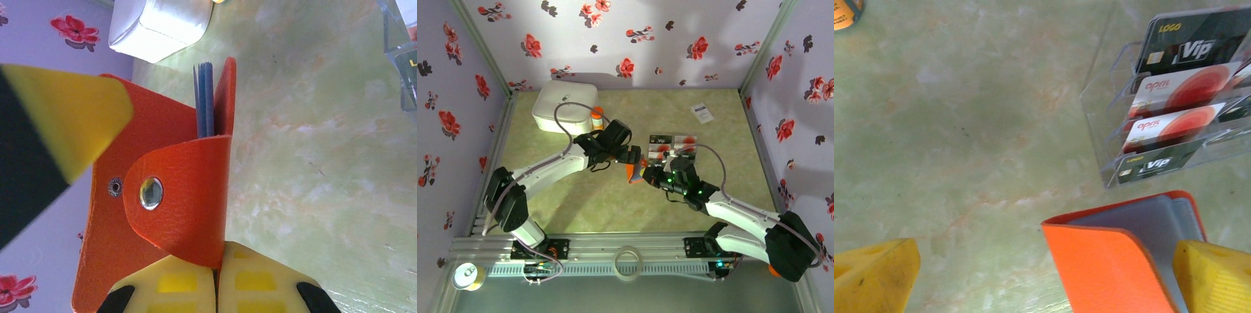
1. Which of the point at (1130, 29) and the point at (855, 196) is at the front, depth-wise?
The point at (855, 196) is closer.
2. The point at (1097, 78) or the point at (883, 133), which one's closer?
Closer: the point at (883, 133)
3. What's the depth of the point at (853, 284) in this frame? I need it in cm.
6.4 cm from the camera.
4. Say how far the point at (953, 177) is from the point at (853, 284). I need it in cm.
It's about 17.2 cm.
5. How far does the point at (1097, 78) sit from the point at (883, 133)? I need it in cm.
Straight line: 21.5 cm.
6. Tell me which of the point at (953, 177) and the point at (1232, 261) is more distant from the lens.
Farther: the point at (953, 177)
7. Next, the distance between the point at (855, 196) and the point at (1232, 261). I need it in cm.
Roughly 25.8 cm.
